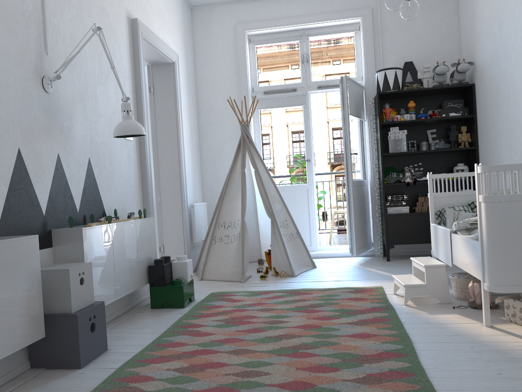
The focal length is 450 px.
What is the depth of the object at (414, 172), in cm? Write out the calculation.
Edges: (403, 178), (426, 178)
Actual size ~ 24.0 cm
Size in pixels = 426 - 403 = 23 px
Depth = focal length * actual size / size in pixels = 450 * 24.0 / 23 = 469.6 cm
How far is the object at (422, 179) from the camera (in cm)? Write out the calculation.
Edges: (414, 179), (429, 179)
Actual size ~ 14.9 cm
Size in pixels = 429 - 414 = 15 px
Depth = focal length * actual size / size in pixels = 450 * 14.9 / 15 = 447.0 cm
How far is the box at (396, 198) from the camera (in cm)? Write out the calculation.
Edges: (385, 199), (408, 199)
Actual size ~ 23.5 cm
Size in pixels = 408 - 385 = 23 px
Depth = focal length * actual size / size in pixels = 450 * 23.5 / 23 = 459.8 cm
